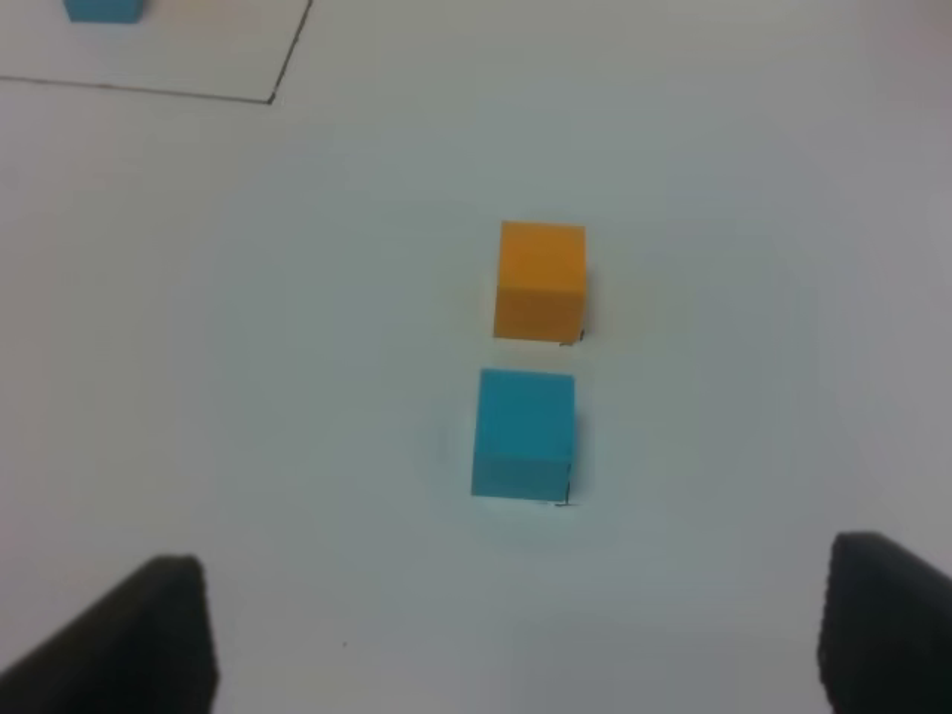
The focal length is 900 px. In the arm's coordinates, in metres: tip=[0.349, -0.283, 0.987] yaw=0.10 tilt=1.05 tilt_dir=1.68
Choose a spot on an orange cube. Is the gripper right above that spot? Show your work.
Orange cube: at (539, 278)
Where the gripper would land: below the image
Error right in the image ~ 0.032 m
Error up in the image ~ 0.229 m
Image right, in the arm's axes = (cos(yaw), sin(yaw)) = (cos(0.10), sin(0.10)) = (0.995, 0.100)
Image up, in the arm's axes = (-sin(yaw), cos(yaw)) = (-0.100, 0.995)
Move = error right * image right + error up * image up = 0.032 * (0.995, 0.100) + 0.229 * (-0.100, 0.995) = (0.009, 0.231) m
New position = tip + move = (0.349, -0.283) + (0.009, 0.231) = (0.358, -0.052) m
Length of the move = sqrt(0.009**2 + 0.231**2) = 0.231 m
Lined up (within 0.02 m)? 0.231 >= 0.02, so no
